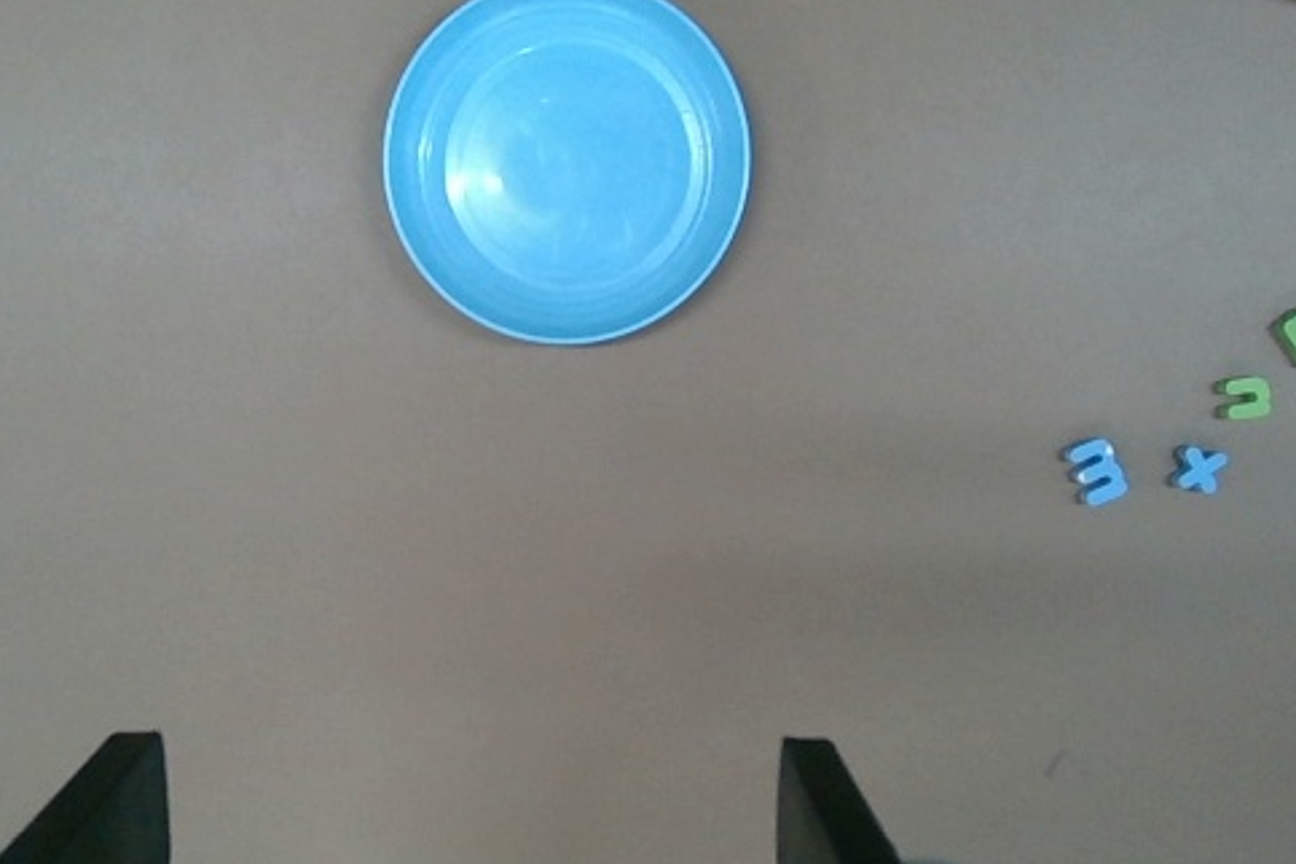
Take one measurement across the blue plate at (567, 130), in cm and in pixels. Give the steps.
Physical size ~ 19.9 cm
Edges: (385, 158), (749, 158)
Size in the image = 749 - 385 = 364 px
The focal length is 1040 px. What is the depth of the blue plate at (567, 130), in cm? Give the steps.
Distance from the camera = focal length * physical size / size in the image = 1040 * 19.9 / 364 = 56.9 cm
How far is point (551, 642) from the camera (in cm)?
61.8
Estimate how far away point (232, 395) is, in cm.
60.8
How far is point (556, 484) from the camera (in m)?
0.61
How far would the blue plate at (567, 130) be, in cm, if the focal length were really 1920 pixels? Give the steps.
Distance from the camera = focal length * physical size / size in the image = 1920 * 19.9 / 364 = 105.0 cm
